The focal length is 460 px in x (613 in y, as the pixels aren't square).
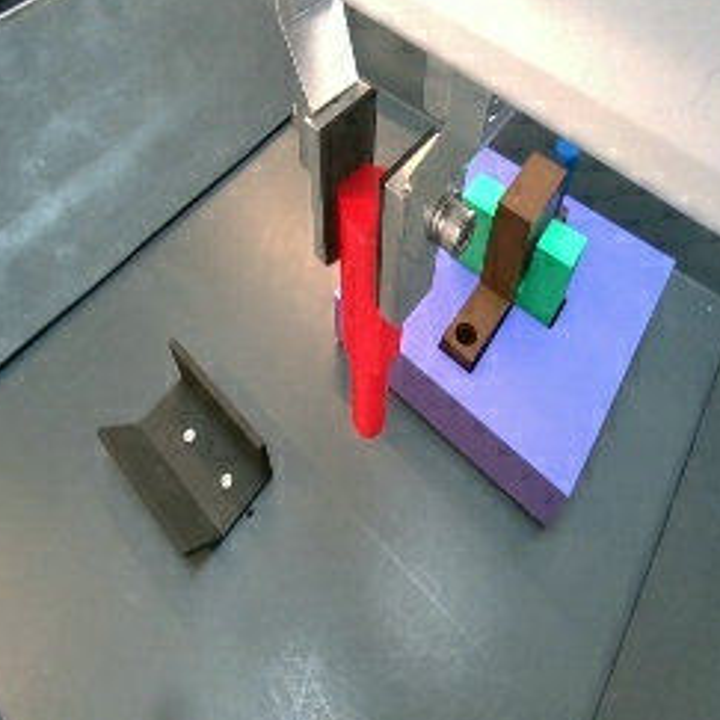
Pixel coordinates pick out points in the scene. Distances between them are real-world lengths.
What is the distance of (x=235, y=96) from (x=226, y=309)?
0.767ft

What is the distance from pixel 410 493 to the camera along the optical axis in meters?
0.40

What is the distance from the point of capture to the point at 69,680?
0.33 meters

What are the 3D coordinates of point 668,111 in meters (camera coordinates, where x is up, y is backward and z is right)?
(0.023, -0.058, 0.038)

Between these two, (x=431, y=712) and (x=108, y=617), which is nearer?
(x=431, y=712)

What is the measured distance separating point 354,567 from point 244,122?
437mm

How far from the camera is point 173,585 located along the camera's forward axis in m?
0.36

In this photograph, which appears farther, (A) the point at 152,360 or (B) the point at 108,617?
(A) the point at 152,360

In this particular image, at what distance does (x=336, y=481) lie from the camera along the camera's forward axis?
1.315ft

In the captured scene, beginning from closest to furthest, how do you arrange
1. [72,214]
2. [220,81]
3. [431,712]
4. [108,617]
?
[431,712] < [108,617] < [72,214] < [220,81]

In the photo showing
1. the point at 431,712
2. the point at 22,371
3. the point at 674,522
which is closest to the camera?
the point at 431,712

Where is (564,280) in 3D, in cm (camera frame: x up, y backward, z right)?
(4.8, -37.4, 16.4)

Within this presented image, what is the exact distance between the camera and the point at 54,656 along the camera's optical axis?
33.8 centimetres

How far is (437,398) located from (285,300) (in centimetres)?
18.6

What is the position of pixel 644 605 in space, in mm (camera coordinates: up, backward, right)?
(-138, -347, 212)

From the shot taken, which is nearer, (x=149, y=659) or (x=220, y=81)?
(x=149, y=659)

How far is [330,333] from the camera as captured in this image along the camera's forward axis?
46.9 centimetres

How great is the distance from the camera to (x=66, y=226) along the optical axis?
47.5 cm

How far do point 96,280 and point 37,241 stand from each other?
2.36 inches

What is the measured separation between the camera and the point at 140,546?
1.226 feet

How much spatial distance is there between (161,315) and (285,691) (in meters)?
0.30

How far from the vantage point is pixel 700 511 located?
370mm

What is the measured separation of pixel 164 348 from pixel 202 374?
98 mm
